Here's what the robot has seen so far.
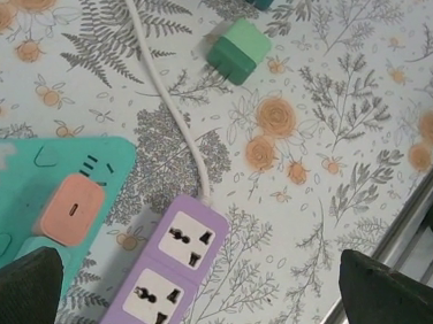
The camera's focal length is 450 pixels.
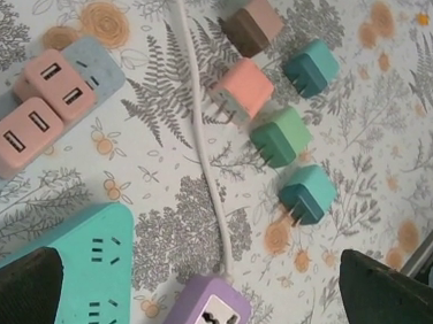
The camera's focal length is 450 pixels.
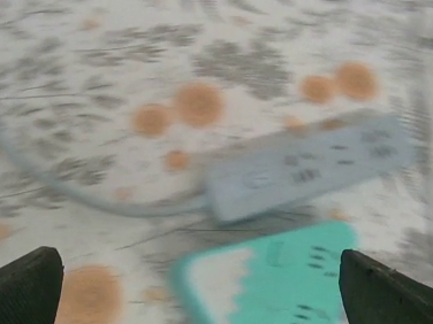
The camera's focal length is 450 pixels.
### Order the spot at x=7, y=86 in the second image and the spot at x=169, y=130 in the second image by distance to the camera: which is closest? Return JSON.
{"value": "spot at x=7, y=86 in the second image"}

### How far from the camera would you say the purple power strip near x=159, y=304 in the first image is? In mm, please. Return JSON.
{"value_mm": 308}

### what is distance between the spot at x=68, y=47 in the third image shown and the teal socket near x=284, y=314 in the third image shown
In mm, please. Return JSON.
{"value_mm": 262}

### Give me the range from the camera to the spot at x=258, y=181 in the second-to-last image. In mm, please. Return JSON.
{"value_mm": 425}

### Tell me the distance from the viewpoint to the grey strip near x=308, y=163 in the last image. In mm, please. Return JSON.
{"value_mm": 341}

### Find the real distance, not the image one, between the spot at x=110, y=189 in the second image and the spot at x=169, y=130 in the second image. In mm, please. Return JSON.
{"value_mm": 74}

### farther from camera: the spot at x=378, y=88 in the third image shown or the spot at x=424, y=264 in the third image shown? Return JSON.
{"value": "spot at x=378, y=88 in the third image shown"}

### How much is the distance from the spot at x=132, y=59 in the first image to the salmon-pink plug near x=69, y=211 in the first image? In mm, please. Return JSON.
{"value_mm": 179}

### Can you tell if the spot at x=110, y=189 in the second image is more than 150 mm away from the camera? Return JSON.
{"value": true}

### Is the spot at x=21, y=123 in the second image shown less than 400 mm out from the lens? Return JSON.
{"value": true}

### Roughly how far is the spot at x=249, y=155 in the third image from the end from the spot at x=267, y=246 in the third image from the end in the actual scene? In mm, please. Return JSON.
{"value_mm": 82}

